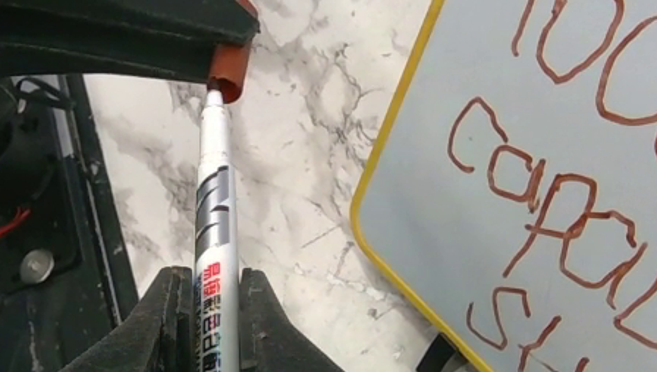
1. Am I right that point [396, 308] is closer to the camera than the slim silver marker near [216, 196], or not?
No
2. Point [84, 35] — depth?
Approximately 17.6 cm
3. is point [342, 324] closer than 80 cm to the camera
Yes
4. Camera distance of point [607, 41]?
Approximately 26.4 cm
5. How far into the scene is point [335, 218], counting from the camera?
Approximately 44.1 cm
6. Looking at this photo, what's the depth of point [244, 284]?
Approximately 12.5 cm
